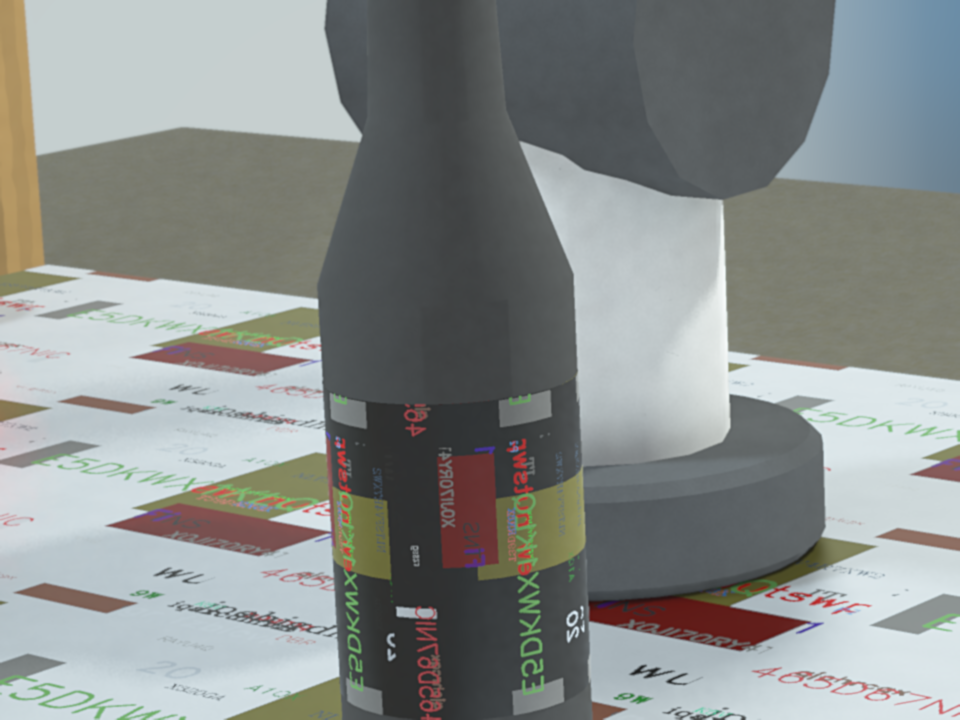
Input: In terms of distance to the camera, which is greater: pixel <413, 624> or pixel <785, 129>?
(A) pixel <785, 129>
(B) pixel <413, 624>
Output: A
Input: Between pixel <498, 479> and pixel <321, 475>, what's the distance?
(A) 77.7 centimetres
(B) 22.2 centimetres
(C) 41.5 centimetres
(D) 145.5 centimetres
Output: C
Input: Out of pixel <619, 204> and pixel <498, 479>, which is closer in?
(A) pixel <619, 204>
(B) pixel <498, 479>
Output: B
Input: Let me know the depth of pixel <649, 450>.
(A) 74.6 centimetres
(B) 105.0 centimetres
Output: B
Input: Can you estimate how far pixel <785, 129> is from pixel <413, 624>?
(A) 30.7 centimetres
(B) 47.1 centimetres
Output: A
